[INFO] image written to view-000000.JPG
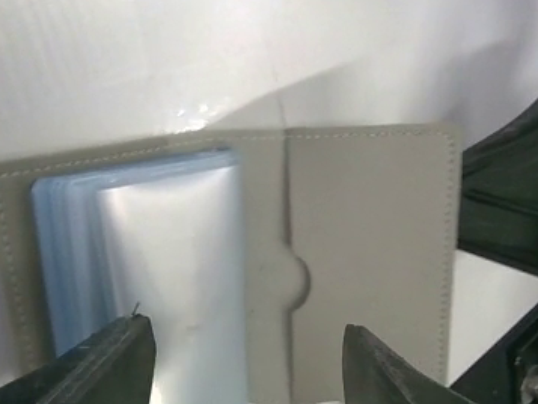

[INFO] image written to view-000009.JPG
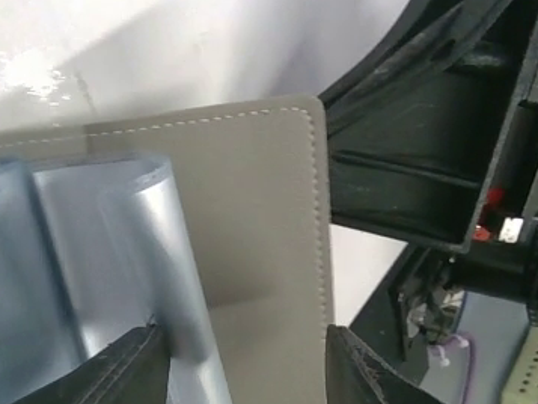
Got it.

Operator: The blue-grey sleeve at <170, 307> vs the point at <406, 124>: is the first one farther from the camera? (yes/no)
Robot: No
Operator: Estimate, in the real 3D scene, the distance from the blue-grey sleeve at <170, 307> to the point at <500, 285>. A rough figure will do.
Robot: 334 mm
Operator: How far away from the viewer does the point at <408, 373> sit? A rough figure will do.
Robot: 430 mm
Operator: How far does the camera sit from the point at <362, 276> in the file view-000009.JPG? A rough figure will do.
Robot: 338 mm
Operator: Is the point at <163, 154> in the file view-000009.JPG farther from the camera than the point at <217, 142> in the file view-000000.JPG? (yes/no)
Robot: No
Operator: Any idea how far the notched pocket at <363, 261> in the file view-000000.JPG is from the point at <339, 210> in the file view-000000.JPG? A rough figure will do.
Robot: 20 mm
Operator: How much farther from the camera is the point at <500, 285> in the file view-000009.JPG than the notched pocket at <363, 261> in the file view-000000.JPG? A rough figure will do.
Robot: 211 mm
